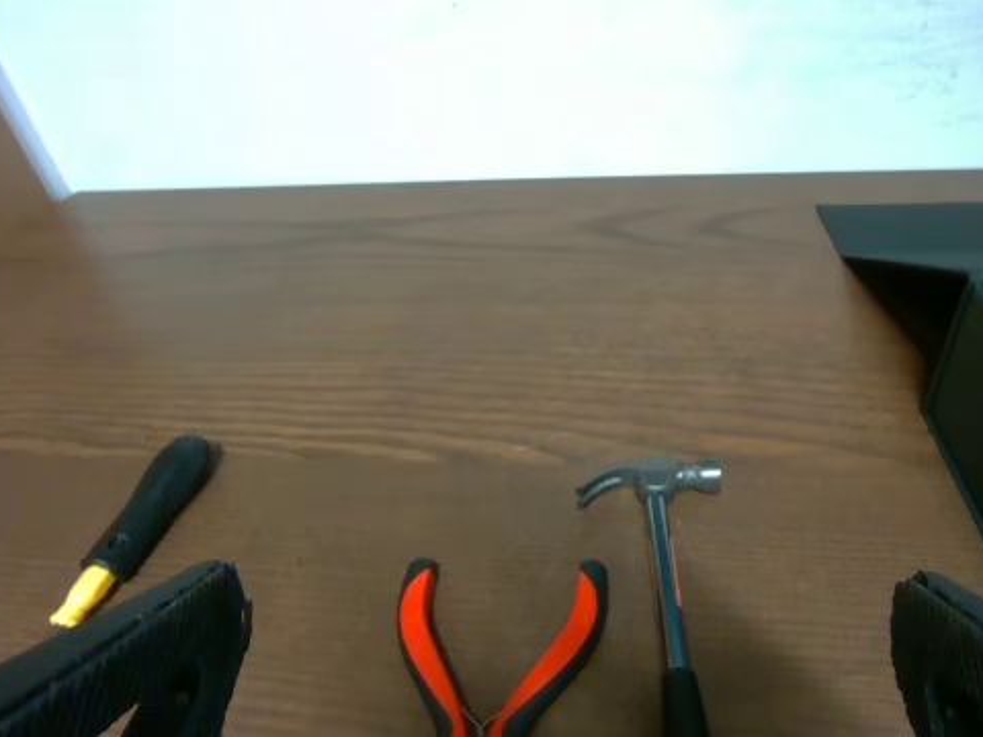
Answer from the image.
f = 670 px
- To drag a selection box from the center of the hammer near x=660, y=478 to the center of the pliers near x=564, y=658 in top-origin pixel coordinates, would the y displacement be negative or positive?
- positive
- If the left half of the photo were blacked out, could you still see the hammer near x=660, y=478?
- yes
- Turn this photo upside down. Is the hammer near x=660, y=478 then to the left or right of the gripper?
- left
